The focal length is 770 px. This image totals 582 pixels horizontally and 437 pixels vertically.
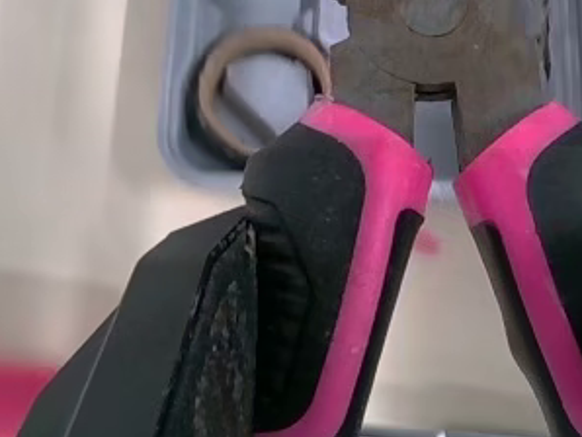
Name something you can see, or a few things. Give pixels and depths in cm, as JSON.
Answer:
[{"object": "tape roll", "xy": [209, 88], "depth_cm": 21.2}]

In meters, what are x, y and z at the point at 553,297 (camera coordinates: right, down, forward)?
(0.029, 0.009, 0.084)

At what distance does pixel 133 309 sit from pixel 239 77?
0.514 ft

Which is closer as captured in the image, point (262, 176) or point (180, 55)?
point (262, 176)

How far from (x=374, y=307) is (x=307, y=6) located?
6.19 inches

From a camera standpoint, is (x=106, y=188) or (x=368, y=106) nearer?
(x=368, y=106)

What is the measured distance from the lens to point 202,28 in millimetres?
221

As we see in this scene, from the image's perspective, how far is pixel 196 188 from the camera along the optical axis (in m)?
0.23

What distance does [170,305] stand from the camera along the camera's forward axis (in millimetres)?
68

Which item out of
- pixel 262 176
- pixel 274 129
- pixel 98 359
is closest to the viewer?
pixel 98 359

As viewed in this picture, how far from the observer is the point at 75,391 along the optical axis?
0.06 metres

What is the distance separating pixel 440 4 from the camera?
9.4 cm

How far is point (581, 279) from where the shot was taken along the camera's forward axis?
83 mm

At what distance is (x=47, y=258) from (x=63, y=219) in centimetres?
1.2

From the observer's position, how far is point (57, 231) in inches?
8.91

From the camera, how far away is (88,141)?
230mm

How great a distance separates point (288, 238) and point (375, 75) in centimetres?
2.3

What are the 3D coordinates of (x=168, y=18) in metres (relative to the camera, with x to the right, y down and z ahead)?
(-0.034, -0.057, 0.217)
